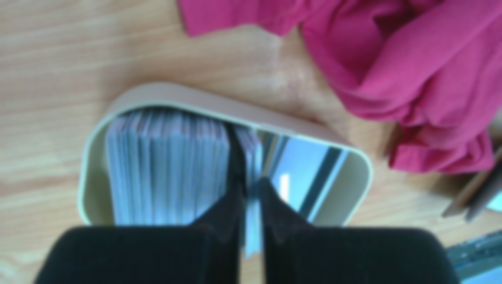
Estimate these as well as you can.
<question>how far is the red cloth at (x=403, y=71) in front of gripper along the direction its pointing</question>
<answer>2.9 cm</answer>
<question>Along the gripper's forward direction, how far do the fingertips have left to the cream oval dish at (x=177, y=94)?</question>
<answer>2.6 cm</answer>
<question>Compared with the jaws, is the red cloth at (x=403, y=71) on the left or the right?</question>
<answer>right</answer>
